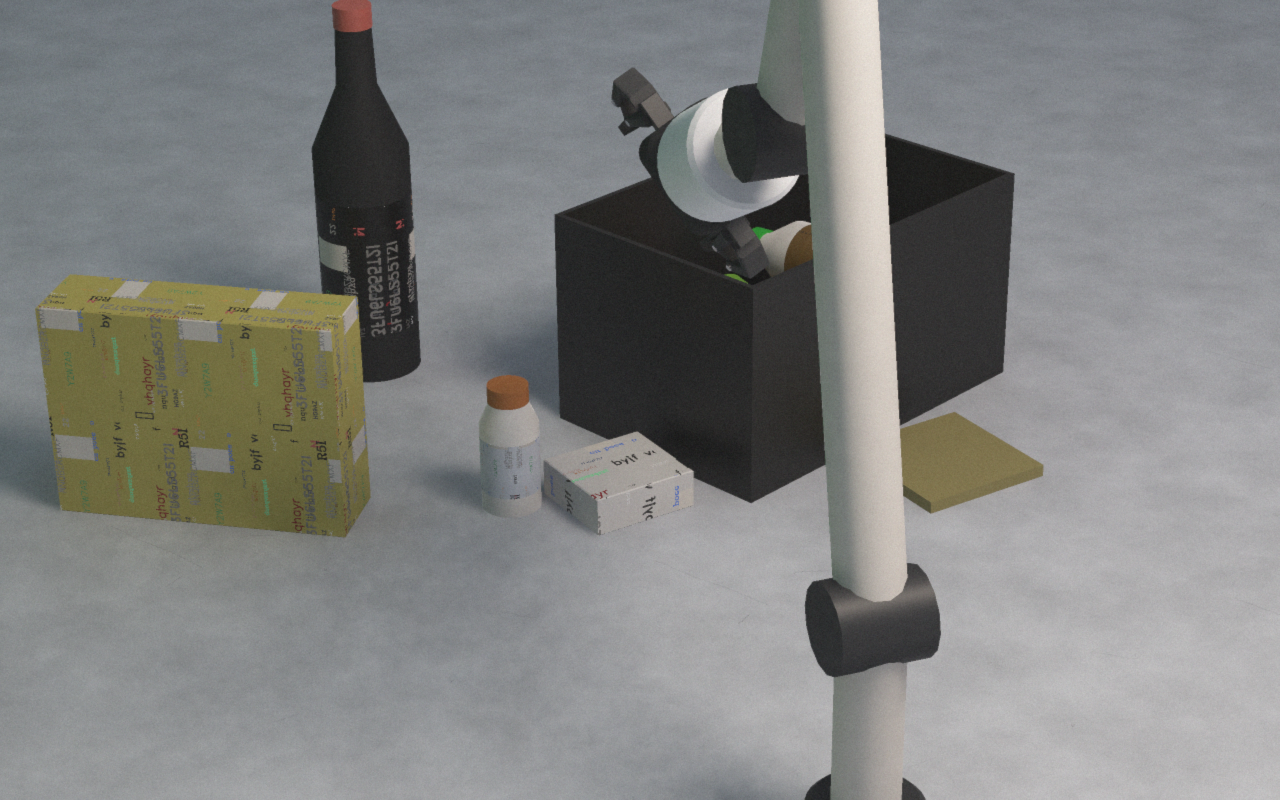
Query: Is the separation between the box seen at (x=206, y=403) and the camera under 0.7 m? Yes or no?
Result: No
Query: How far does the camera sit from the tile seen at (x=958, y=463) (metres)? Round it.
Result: 1.9 m
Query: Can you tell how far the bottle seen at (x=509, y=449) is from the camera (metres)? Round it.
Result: 1.8 m
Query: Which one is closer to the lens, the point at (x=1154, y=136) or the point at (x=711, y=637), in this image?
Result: The point at (x=711, y=637)
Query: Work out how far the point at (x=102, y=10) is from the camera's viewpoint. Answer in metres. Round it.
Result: 2.9 m
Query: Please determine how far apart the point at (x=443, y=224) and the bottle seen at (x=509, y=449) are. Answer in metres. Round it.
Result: 0.6 m
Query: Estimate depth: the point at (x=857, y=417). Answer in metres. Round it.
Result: 1.4 m
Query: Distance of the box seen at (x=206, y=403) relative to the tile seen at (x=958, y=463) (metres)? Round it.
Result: 0.5 m
